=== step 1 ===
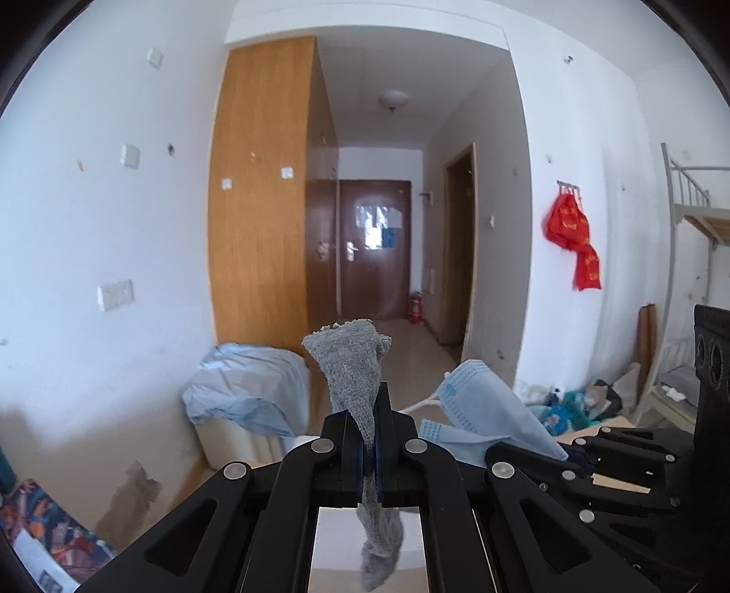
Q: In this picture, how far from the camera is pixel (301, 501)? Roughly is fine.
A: Pixel (301, 501) appears at a camera distance of 2 in.
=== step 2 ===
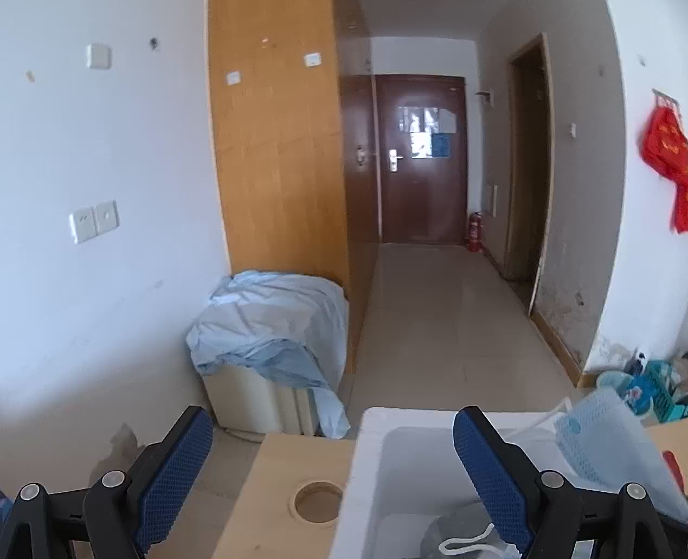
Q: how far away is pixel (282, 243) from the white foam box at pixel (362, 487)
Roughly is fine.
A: The 3D distance between the white foam box at pixel (362, 487) and pixel (282, 243) comes to 55 in.
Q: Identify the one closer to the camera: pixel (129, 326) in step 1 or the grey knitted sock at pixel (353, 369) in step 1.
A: Between pixel (129, 326) in step 1 and the grey knitted sock at pixel (353, 369) in step 1, the lens is nearest to the grey knitted sock at pixel (353, 369) in step 1.
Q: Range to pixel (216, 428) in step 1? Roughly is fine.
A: Pixel (216, 428) in step 1 lies at roughly 44 in from the camera.
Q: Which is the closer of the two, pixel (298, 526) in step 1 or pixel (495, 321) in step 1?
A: Between pixel (298, 526) in step 1 and pixel (495, 321) in step 1, the lens is nearest to pixel (298, 526) in step 1.
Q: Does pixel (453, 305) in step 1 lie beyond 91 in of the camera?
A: yes
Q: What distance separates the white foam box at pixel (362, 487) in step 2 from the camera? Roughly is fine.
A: The distance from the camera to the white foam box at pixel (362, 487) in step 2 is 7 in.
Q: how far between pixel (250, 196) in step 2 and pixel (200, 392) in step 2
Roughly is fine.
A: In the real scene, pixel (250, 196) in step 2 and pixel (200, 392) in step 2 are separated by 36 in, point to point.
